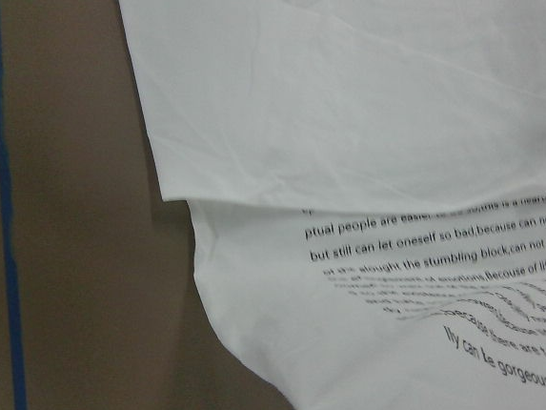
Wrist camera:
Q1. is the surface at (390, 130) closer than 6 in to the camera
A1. no

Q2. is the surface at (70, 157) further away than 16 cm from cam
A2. yes

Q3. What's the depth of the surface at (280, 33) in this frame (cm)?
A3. 32.3 cm

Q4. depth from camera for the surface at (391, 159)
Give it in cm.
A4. 31.8 cm

